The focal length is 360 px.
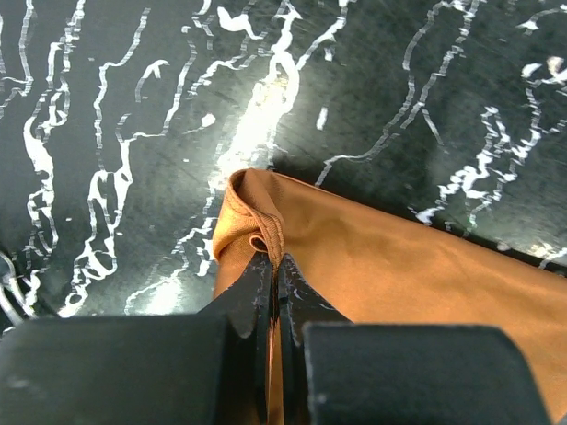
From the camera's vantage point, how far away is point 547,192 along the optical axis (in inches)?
6.03

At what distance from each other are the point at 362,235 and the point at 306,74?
0.08 metres

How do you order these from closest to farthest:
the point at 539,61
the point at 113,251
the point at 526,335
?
the point at 539,61, the point at 526,335, the point at 113,251

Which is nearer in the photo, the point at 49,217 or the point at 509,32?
the point at 509,32

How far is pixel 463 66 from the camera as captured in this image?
0.15 m

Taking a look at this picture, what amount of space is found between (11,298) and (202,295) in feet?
0.54

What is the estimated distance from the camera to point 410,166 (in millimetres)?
166

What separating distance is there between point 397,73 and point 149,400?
16.0cm

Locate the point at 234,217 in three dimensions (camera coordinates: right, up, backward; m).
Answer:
(-0.020, -0.002, -0.149)

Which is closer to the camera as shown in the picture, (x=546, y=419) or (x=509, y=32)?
(x=546, y=419)

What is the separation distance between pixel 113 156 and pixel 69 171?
37mm

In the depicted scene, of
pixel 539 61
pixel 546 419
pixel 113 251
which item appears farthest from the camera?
pixel 113 251

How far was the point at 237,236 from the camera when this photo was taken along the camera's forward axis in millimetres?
153

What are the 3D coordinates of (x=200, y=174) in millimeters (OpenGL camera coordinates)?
(-46, 21, -197)

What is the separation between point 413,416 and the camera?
29mm

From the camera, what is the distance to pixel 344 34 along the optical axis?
0.16 meters

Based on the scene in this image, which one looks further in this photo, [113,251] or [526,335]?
[113,251]

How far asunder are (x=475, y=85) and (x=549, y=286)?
9.4 cm

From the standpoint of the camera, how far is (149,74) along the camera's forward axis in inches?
7.42

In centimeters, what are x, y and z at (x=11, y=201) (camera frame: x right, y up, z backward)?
(-18.6, 0.8, -24.2)

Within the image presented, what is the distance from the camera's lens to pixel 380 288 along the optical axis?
17.8 centimetres

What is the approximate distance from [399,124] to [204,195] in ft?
0.35

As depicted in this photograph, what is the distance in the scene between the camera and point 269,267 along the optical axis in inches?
4.91
